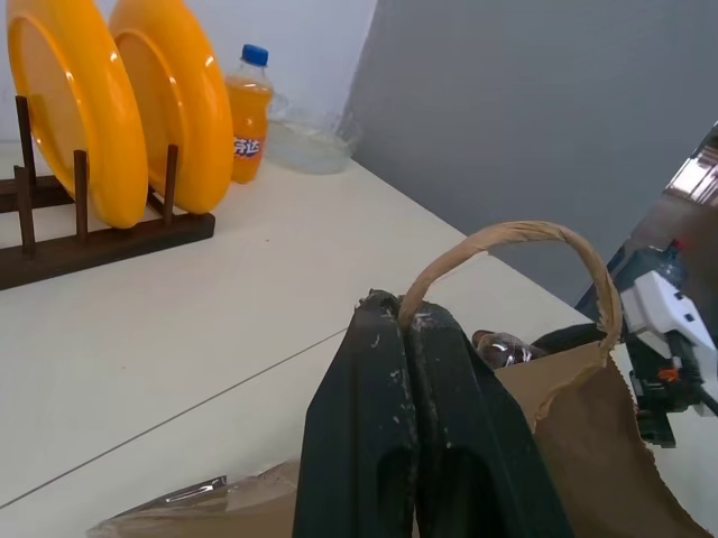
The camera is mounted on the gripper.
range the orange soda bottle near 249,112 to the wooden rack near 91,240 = 21.7cm
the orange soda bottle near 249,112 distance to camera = 47.6cm
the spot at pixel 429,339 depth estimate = 7.4cm
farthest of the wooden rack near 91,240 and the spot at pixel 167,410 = the wooden rack near 91,240
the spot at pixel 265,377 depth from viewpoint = 31.9cm
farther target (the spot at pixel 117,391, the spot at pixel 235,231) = the spot at pixel 235,231
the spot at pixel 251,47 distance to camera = 45.2cm
